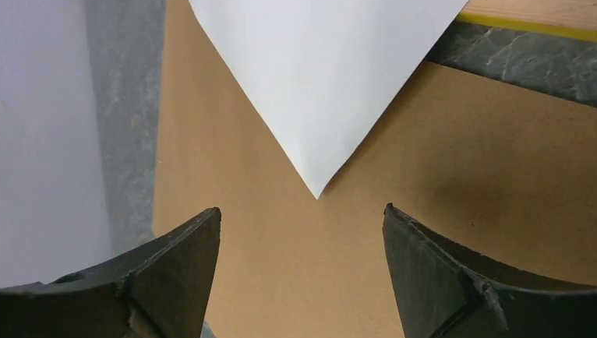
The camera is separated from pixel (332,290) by 203 millimetres.
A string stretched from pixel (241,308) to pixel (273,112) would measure 178 millimetres.
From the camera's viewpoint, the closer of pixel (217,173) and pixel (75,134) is pixel (217,173).
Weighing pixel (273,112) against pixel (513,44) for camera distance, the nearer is pixel (513,44).
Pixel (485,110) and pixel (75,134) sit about 840 millimetres from each other.
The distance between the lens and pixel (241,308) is 293 millimetres.
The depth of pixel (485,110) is 130 millimetres.
